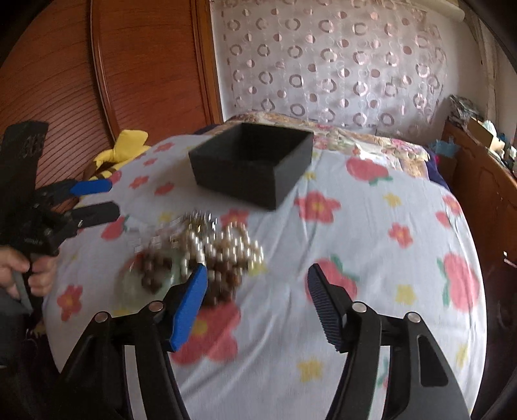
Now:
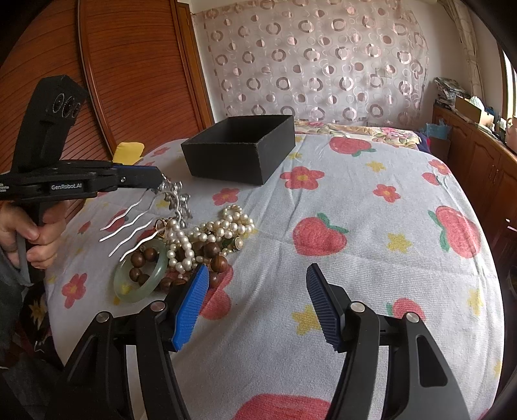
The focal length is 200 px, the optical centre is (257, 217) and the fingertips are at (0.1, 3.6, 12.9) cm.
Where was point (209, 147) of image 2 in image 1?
[221, 163]
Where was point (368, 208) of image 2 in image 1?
[381, 252]
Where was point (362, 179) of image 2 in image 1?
[378, 215]
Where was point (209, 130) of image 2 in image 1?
[220, 136]
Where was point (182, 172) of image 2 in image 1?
[186, 177]
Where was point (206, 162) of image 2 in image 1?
[215, 176]
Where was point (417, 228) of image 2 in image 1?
[425, 278]
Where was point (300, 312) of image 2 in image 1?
[305, 362]
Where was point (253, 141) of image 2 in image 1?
[271, 165]
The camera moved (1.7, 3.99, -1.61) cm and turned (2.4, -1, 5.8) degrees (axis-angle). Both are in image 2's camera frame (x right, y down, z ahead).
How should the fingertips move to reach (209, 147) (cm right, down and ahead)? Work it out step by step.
In image 1: (221, 163)
Lens distortion: too large to triangulate
Depth by eye ≈ 23.8 cm
Right of the camera ≈ -6.1 cm
Down from the camera ≈ -9.0 cm
From the fingertips = (right, down, depth) − fingertips = (-6.1, -9.0, 23.8) − (0.1, 3.6, 12.9) = (-6.2, -12.6, 10.9) cm
Would closing now pinch that exact spot? no
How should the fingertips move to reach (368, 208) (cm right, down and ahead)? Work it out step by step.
In image 1: (381, 252)
Lens distortion: too large to triangulate
Depth by eye ≈ 18.5 cm
Right of the camera ≈ 11.6 cm
Down from the camera ≈ -1.0 cm
From the fingertips = (right, down, depth) − fingertips = (11.6, -1.0, 18.5) − (0.1, 3.6, 12.9) = (11.5, -4.6, 5.6) cm
Would closing now pinch that exact spot? no
